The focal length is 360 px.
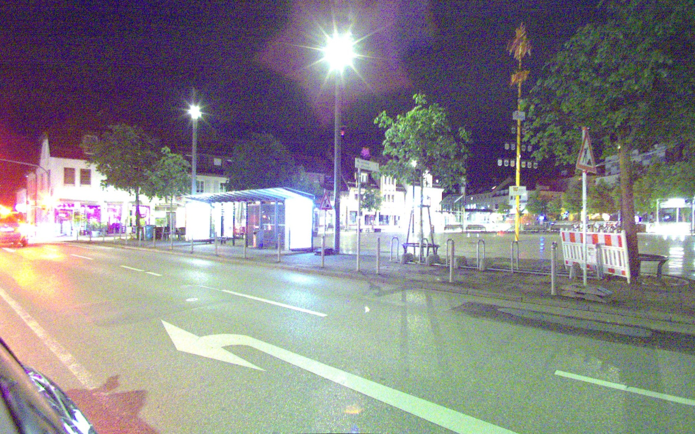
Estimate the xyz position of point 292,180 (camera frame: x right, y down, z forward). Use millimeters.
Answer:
(-4134, -2879, 30285)

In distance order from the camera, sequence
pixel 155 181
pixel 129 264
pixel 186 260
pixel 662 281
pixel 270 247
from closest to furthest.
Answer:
pixel 662 281, pixel 129 264, pixel 186 260, pixel 270 247, pixel 155 181

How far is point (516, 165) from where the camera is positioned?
2308cm

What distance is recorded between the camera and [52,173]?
32.8 metres

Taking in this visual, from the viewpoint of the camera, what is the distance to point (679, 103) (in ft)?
26.2

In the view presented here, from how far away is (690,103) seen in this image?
7387 millimetres

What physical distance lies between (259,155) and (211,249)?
17149 millimetres

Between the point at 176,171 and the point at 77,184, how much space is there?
16867 mm

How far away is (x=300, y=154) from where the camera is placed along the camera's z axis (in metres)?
58.3

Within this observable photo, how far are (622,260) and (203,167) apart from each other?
40059 millimetres

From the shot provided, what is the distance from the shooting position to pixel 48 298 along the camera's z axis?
270 inches

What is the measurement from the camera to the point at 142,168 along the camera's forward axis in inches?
1026

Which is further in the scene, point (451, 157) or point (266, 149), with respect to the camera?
point (266, 149)

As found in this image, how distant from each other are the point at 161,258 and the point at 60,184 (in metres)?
26.1

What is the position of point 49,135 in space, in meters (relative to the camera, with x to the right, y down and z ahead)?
(-27.12, -7.23, 33.39)

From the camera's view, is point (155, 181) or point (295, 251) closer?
point (295, 251)

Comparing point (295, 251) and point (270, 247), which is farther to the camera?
point (270, 247)

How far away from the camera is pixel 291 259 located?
1283 centimetres

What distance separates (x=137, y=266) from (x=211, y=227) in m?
9.72

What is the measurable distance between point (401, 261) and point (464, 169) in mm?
3479

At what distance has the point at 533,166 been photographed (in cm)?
2361

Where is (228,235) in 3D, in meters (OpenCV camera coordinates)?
(-6.68, 1.10, 21.25)

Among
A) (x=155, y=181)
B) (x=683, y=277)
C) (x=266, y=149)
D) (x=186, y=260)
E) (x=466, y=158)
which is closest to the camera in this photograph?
(x=683, y=277)
